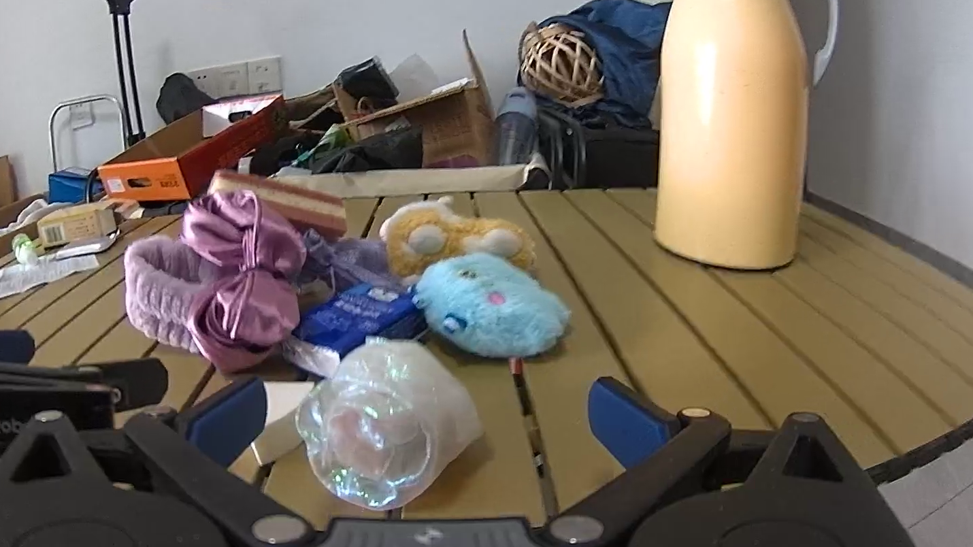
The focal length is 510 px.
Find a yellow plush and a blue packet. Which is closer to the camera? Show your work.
Yellow plush: at (456, 241), depth ≈ 34.5 cm
Blue packet: at (358, 316), depth ≈ 28.7 cm
Compare the depths: 28.7 < 34.5
Answer: blue packet
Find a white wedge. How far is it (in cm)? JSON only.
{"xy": [283, 418], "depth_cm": 21.0}
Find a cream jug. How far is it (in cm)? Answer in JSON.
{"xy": [735, 118], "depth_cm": 33.6}
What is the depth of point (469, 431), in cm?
18.9
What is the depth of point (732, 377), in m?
0.239
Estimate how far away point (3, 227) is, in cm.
103.6
